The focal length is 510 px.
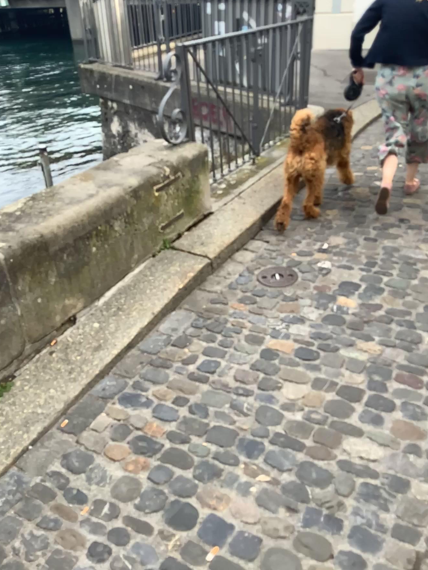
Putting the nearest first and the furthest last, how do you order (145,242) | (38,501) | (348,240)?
(38,501) < (145,242) < (348,240)

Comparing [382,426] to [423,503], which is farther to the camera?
[382,426]

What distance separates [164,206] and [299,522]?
1.96 m

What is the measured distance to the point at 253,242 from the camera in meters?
3.24

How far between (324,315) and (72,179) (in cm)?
149

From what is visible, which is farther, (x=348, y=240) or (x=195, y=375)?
(x=348, y=240)

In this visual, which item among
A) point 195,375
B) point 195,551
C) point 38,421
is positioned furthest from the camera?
point 195,375

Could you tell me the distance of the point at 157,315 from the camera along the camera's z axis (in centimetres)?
257

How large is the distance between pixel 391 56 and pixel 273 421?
2295mm

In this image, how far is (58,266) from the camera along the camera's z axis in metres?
2.30

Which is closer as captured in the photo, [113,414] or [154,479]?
[154,479]

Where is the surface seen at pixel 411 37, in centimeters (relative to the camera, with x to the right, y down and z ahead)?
(115, -144, 289)

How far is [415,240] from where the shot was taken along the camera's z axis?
3028 mm

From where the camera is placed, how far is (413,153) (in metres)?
3.42

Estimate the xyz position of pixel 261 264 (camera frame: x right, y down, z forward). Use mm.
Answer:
(279, -122, 2980)

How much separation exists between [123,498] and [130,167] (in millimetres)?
1822

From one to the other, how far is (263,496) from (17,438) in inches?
37.6

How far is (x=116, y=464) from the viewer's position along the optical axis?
5.95ft

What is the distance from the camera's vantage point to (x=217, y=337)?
240 centimetres

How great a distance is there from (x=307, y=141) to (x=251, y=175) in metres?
0.99

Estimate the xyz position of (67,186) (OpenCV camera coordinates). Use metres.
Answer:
(-0.77, -0.51, 2.64)

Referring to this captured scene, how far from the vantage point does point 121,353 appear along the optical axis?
7.65 feet

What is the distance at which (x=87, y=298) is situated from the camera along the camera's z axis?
8.38ft
